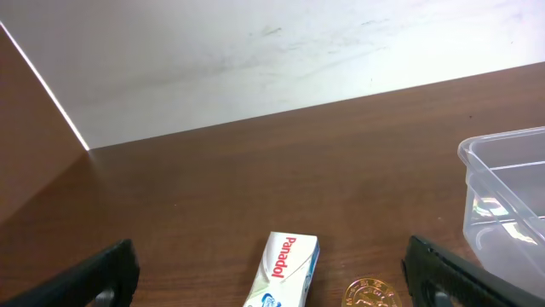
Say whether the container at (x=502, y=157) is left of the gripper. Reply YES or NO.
NO
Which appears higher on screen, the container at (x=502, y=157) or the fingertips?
The container at (x=502, y=157)
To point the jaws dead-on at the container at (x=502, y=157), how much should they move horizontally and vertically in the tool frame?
Right by 193 millimetres, down by 31 millimetres
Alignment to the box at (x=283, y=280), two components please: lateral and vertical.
Right by 9 millimetres, down by 129 millimetres
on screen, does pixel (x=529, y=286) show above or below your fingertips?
Below
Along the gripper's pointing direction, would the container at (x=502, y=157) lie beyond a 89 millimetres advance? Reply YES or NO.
YES
